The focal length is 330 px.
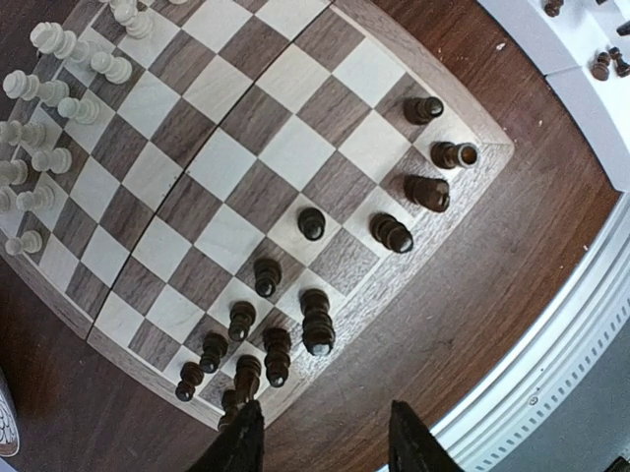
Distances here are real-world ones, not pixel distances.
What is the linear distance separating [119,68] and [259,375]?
200 millimetres

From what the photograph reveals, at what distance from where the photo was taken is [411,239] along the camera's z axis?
148mm

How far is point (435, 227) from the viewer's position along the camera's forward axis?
0.622 feet

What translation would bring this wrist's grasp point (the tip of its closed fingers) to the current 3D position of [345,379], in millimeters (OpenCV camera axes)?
(15, 49, 145)

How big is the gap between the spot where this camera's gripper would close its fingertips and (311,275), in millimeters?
104

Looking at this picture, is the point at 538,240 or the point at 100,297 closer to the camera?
the point at 100,297

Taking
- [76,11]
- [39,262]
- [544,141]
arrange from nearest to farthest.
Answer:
[76,11], [39,262], [544,141]

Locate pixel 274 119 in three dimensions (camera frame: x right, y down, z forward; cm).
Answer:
(-2.6, -6.7, 16.7)

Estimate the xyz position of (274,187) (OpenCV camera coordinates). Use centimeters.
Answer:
(-2.7, -3.1, 17.6)

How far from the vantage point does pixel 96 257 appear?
0.176 meters

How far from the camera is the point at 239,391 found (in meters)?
0.168

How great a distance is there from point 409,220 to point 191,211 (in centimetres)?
12.4

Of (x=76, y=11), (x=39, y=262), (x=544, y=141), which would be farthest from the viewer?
(x=544, y=141)

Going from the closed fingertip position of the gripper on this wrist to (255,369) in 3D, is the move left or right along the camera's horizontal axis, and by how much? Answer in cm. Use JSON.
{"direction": "left", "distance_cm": 4.3}

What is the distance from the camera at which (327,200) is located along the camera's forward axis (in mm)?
180

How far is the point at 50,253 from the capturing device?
0.172 m

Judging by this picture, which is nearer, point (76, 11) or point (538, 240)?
point (76, 11)

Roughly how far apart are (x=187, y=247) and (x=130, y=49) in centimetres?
12.5

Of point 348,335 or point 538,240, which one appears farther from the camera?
point 538,240

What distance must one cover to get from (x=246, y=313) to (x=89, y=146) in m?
0.140

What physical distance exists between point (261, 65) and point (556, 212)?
0.240 m

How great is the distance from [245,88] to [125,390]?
0.826ft

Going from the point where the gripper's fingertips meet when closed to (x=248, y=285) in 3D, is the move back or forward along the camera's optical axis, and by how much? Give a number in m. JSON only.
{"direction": "forward", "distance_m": 0.095}

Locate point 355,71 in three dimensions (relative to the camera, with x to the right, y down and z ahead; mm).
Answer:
(17, -95, 164)

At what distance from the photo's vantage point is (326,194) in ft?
0.588

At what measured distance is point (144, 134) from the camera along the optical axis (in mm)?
162

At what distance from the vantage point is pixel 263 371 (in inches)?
8.01
